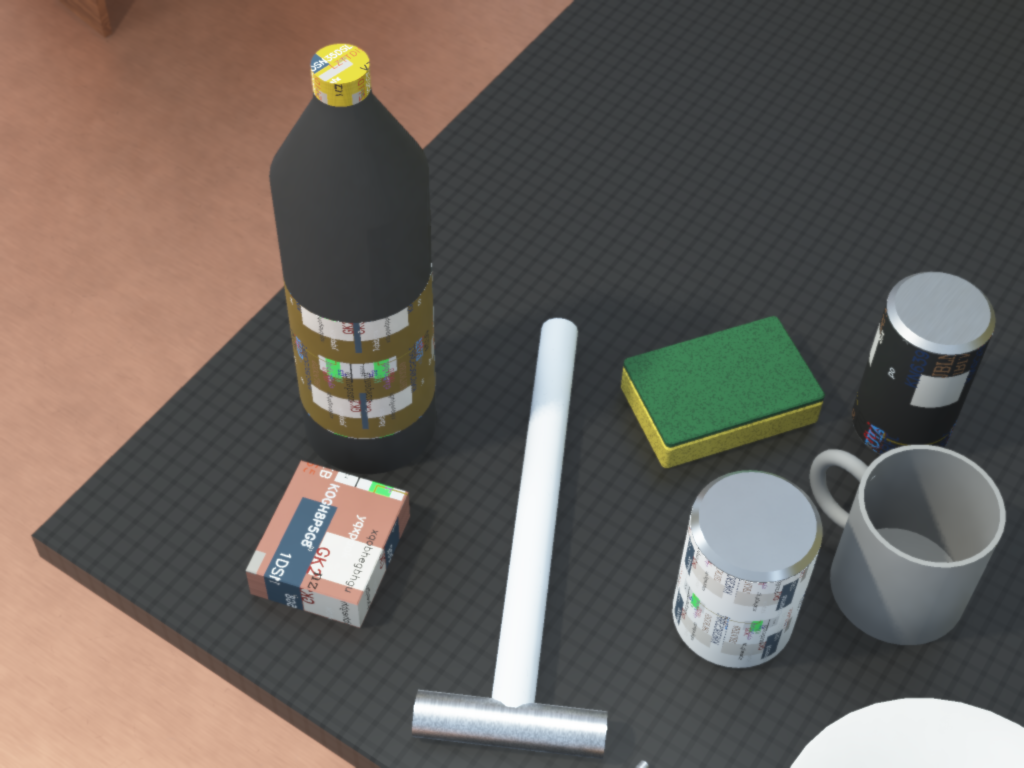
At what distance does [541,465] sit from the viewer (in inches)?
40.02

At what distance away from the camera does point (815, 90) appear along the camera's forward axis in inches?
50.04

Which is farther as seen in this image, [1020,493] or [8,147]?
[8,147]

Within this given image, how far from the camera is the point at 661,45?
1.30 metres

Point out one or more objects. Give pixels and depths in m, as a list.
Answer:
- box (329, 544): 0.973 m
- bottle (357, 271): 0.882 m

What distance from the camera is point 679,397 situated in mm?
1046

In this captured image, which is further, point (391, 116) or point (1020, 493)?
point (1020, 493)

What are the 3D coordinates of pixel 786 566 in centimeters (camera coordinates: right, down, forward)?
(15.1, 10.0, 87.7)

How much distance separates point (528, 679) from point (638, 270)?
0.35 metres

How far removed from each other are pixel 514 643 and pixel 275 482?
202mm

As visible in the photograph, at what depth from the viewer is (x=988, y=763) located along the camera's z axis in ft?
3.00

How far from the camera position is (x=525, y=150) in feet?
4.01

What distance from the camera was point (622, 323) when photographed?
112.2cm

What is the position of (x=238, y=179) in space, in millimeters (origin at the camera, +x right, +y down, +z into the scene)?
(-376, -281, 2195)

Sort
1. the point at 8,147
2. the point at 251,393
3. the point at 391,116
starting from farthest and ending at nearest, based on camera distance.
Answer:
the point at 8,147 → the point at 251,393 → the point at 391,116

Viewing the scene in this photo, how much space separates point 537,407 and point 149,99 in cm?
141.6

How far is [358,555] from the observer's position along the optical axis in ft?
3.18

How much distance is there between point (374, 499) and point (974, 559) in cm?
35.9
